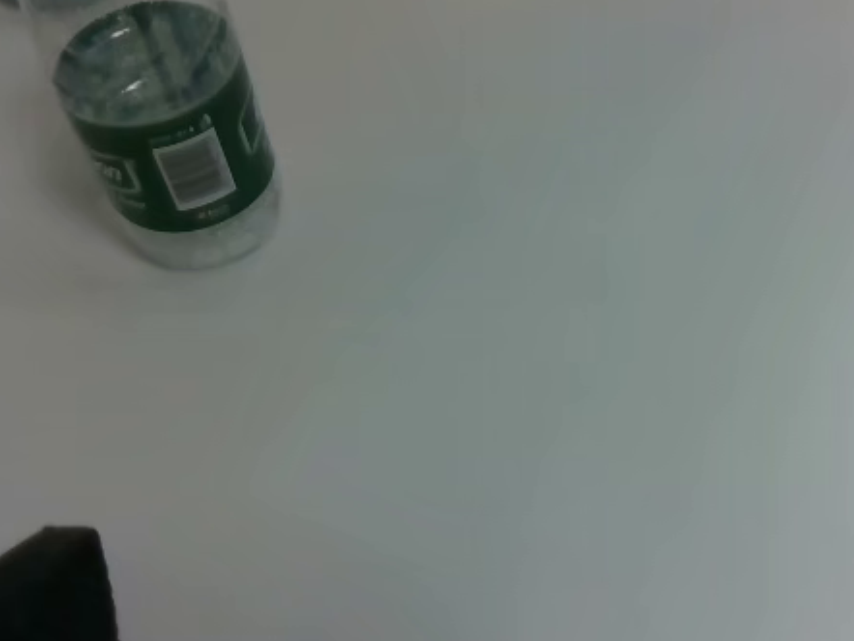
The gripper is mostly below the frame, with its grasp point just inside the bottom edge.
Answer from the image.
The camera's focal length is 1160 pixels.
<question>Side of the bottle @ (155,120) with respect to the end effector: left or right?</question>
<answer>Left.</answer>
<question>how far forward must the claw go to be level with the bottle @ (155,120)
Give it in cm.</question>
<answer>Approx. 24 centimeters.</answer>
